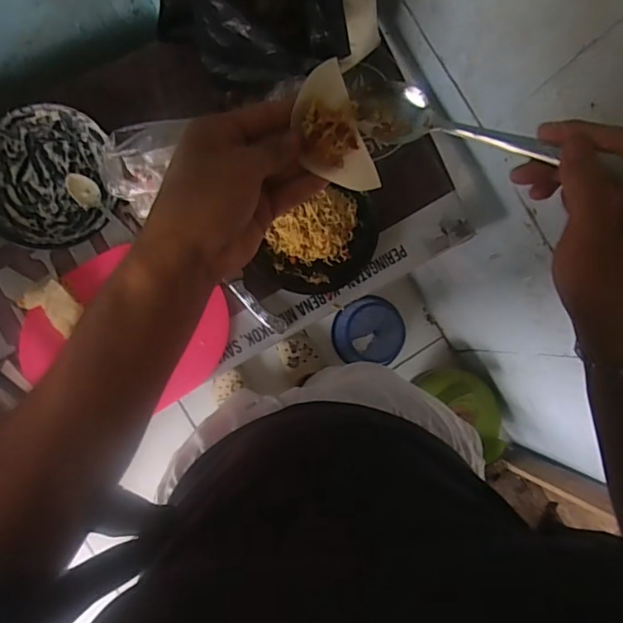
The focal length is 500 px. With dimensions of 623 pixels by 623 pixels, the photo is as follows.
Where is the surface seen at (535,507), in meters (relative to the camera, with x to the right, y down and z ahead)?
(0.584, 0.513, 1.308)

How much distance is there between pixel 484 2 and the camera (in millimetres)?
636

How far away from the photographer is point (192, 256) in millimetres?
279

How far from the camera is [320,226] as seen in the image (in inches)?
28.70

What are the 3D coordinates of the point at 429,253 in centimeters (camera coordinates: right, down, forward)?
(18.4, -9.1, 78.4)

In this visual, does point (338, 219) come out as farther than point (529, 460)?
No

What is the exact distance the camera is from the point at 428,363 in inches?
57.99

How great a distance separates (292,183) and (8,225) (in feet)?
1.825

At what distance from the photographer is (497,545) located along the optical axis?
414mm

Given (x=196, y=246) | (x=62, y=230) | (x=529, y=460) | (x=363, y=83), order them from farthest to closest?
(x=529, y=460) > (x=363, y=83) > (x=62, y=230) > (x=196, y=246)

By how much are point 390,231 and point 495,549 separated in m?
0.488

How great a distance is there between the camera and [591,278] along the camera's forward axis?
0.280 meters

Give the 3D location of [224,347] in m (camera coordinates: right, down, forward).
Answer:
(-0.130, 0.053, 0.745)

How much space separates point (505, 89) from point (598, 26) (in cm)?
18.5

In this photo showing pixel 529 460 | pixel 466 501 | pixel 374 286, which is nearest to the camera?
pixel 466 501

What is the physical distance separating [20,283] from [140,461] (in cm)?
72.8

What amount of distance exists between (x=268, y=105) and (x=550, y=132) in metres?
0.167

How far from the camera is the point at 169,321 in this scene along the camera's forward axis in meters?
0.294

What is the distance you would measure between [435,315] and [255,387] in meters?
0.535

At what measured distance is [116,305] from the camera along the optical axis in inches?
11.04

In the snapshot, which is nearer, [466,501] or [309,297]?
[466,501]

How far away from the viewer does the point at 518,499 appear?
4.359ft

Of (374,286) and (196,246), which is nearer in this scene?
(196,246)
